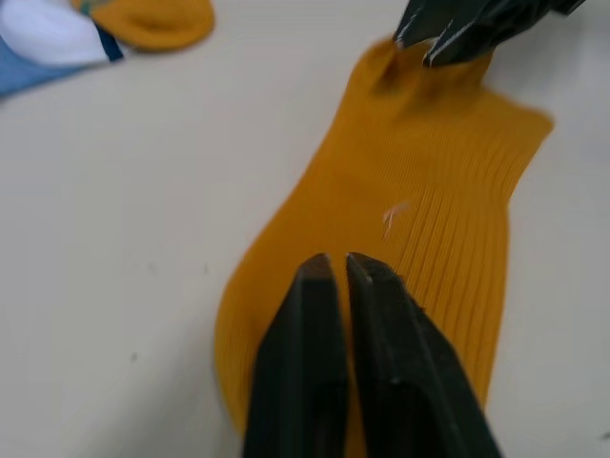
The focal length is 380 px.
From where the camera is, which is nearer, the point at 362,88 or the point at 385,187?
the point at 385,187

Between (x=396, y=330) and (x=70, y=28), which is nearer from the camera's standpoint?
(x=396, y=330)

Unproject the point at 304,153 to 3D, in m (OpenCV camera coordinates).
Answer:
(0.000, -0.031, 0.158)

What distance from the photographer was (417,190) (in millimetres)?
139

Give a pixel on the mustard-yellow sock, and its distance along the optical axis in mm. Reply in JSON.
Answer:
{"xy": [400, 219], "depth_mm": 131}

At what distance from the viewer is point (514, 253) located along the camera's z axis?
0.423ft

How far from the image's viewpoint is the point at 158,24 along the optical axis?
20.6 centimetres

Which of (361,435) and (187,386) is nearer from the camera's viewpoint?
(361,435)

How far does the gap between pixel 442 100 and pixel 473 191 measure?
5.6cm

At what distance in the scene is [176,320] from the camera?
111mm

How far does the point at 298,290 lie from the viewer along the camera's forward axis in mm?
75

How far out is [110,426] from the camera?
0.308 ft

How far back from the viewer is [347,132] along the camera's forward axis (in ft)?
0.519

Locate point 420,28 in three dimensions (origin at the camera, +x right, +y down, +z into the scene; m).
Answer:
(0.046, -0.078, 0.147)

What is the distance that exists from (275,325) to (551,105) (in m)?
0.189

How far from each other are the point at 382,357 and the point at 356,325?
1.4cm

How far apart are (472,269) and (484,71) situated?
128 millimetres

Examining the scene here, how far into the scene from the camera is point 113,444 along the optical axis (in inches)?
3.60
